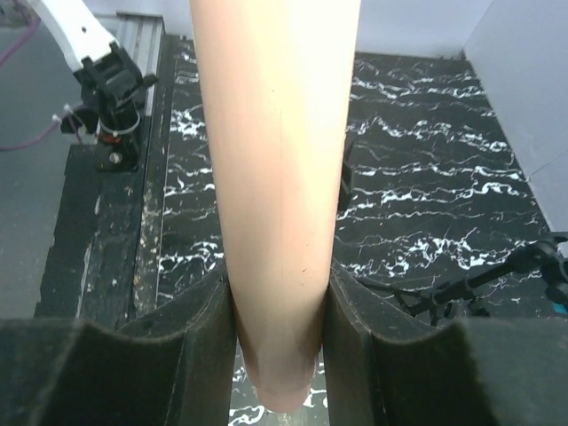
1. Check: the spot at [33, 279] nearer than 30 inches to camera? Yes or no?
Yes.
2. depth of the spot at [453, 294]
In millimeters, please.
412 millimeters.
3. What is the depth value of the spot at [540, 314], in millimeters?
563 millimeters.
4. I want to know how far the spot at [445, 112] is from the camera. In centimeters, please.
75.8 centimeters.
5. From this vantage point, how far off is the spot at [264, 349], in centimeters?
11.6 centimeters.
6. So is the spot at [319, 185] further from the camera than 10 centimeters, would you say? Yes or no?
No.
